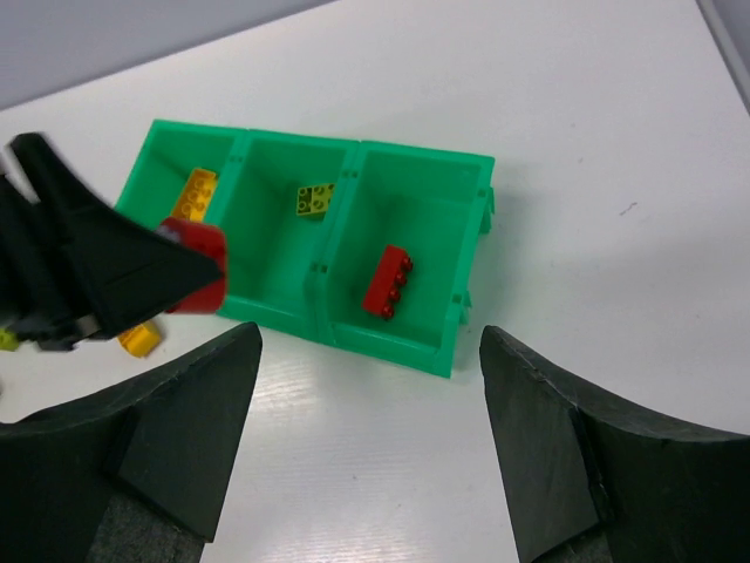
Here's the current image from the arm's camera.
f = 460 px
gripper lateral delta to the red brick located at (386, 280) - right: 0.5 cm
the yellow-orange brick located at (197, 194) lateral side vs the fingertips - left
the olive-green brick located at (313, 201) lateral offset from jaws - left: 6.9 cm
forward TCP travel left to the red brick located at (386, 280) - 18.1 cm
